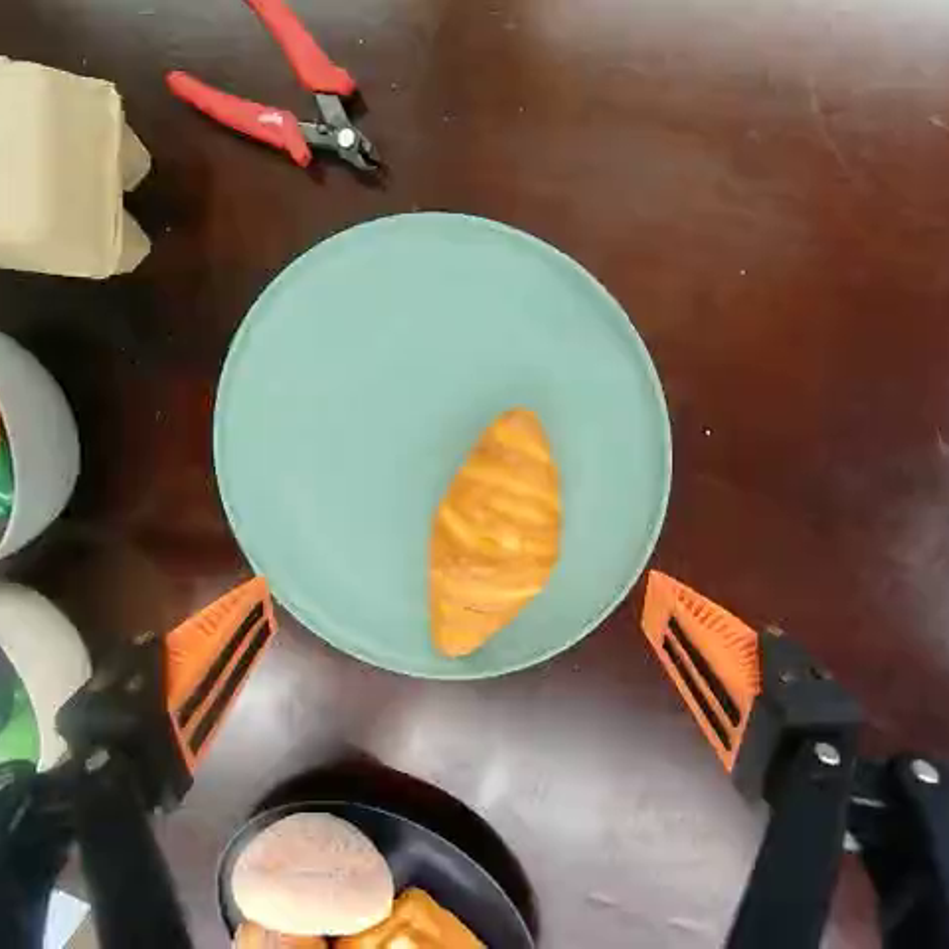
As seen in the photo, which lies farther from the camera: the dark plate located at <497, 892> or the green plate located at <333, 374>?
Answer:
the dark plate
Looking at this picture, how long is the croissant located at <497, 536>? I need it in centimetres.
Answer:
11.4 cm
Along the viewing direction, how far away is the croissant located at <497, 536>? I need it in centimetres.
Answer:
23.1 cm
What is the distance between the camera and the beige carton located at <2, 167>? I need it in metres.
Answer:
0.216 m
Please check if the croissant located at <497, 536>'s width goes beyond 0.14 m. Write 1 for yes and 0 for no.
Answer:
0
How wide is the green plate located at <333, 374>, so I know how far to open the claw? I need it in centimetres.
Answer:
25.4 cm
